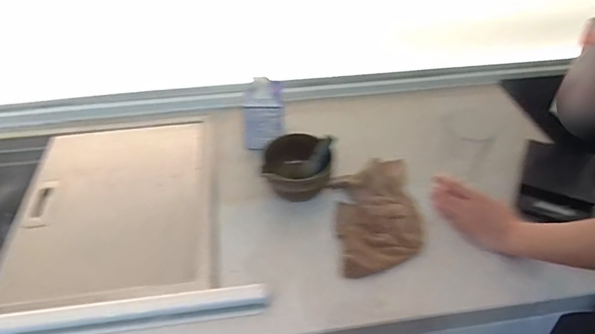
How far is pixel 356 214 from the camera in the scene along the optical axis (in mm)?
693

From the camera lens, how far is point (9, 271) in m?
0.64

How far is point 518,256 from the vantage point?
62.9 centimetres

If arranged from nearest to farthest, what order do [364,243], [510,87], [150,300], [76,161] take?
[150,300], [364,243], [76,161], [510,87]

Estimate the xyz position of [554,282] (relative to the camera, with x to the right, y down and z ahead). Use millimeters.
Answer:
(339, 153, 601)

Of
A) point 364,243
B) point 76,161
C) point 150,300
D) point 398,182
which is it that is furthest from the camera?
point 76,161

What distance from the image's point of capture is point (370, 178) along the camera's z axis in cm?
74.3

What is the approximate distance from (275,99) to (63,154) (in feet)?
1.33

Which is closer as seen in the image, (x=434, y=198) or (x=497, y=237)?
(x=497, y=237)

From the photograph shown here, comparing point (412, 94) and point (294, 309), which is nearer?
point (294, 309)

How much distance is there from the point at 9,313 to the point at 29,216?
19.7cm

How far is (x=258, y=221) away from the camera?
0.72 meters

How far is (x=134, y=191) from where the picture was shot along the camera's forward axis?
77.0 cm

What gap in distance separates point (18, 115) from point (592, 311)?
3.467 ft

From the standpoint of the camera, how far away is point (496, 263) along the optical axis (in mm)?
643

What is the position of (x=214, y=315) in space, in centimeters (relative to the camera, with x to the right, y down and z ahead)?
(-10.8, 19.3, 59.3)

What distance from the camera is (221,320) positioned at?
0.59 m

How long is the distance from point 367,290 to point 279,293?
0.12 meters

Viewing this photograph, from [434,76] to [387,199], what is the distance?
1.020 ft

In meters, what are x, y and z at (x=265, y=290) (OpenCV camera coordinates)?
(-0.044, 0.169, 0.623)

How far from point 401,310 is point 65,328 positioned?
0.43 meters

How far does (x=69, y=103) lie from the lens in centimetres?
93.2
